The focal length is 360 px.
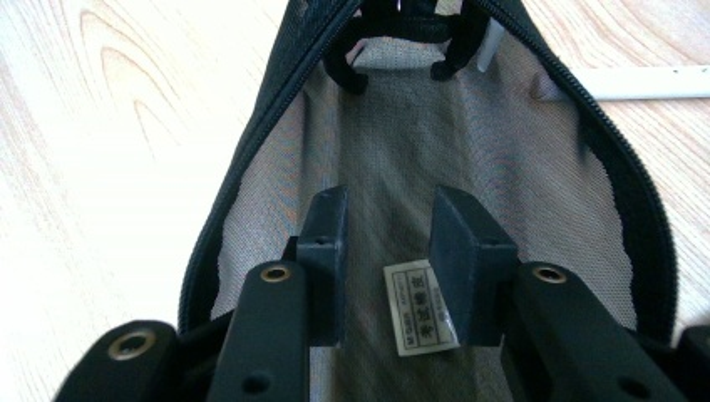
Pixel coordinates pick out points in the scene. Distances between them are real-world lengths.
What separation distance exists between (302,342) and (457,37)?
131 millimetres

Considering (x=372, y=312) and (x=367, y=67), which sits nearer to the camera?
(x=372, y=312)

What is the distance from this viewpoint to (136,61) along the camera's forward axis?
18.4 cm

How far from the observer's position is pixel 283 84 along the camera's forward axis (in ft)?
0.290

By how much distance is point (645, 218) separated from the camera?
6.9 centimetres

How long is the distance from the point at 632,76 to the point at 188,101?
0.196 meters

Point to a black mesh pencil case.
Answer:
(419,141)

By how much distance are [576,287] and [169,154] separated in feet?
0.549

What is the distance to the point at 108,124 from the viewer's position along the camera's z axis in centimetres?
17.6

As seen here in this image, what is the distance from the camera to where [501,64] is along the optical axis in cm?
16.6

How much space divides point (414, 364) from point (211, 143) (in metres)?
0.130

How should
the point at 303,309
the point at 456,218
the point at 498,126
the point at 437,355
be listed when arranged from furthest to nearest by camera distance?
the point at 498,126
the point at 437,355
the point at 456,218
the point at 303,309

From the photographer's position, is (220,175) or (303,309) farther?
(220,175)

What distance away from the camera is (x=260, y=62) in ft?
0.582

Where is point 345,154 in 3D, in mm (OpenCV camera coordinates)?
(-3, -21, 162)

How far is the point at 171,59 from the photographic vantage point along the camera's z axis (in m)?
0.182

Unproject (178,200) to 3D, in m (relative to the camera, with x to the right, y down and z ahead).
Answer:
(-0.079, -0.001, 0.163)

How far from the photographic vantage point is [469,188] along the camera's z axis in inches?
6.05

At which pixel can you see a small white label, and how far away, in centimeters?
[417, 312], 14.3 centimeters
